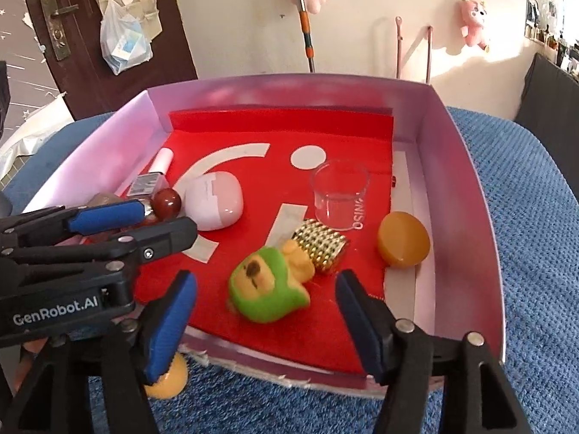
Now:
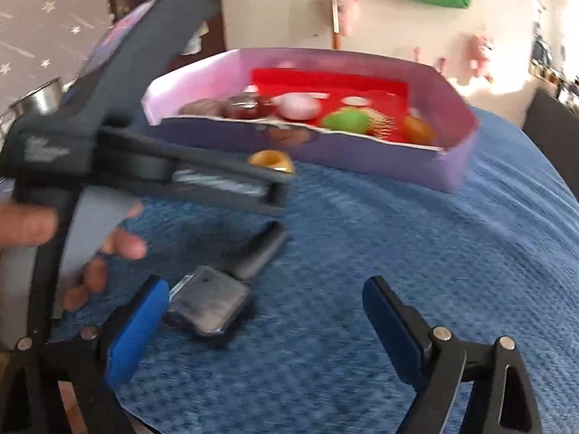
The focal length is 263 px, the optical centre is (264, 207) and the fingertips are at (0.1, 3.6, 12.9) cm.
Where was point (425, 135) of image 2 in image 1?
[408, 265]
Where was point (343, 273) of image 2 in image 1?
out of view
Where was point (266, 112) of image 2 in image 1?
[172, 214]
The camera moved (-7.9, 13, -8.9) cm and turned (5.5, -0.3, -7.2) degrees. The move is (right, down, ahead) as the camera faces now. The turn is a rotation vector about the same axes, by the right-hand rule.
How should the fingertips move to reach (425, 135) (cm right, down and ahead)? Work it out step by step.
In image 1: (408, 265)
Lens distortion: too large to triangulate
Depth ≈ 22.6 cm
Right of the camera ≈ 16.5 cm
Down from the camera ≈ -7.4 cm
From the fingertips = (right, down, depth) − fingertips = (16.5, -7.4, 22.6) − (0.1, 3.6, 12.9) = (16.4, -11.0, 9.7) cm
Between the fingers? no
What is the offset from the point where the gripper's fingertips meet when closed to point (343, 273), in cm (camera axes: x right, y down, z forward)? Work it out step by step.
In image 1: out of view, so can't triangulate
Depth ≈ 14.0 cm
Right of the camera ≈ 4.4 cm
Down from the camera ≈ 3.7 cm
From the fingertips = (right, down, depth) − fingertips = (4.4, 3.7, 14.0) − (0.1, 3.6, 12.9) = (4.3, 0.1, 1.1) cm
Between the fingers? maybe
